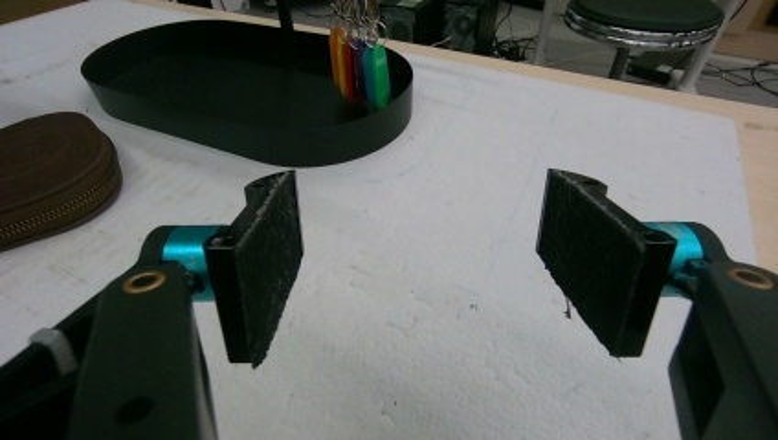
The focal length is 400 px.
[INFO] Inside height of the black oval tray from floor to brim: 0.027 meters
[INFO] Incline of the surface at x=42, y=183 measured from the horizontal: 2°
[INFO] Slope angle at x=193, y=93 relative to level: 1°
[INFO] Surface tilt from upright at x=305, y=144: 1°
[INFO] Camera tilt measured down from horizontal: 44°
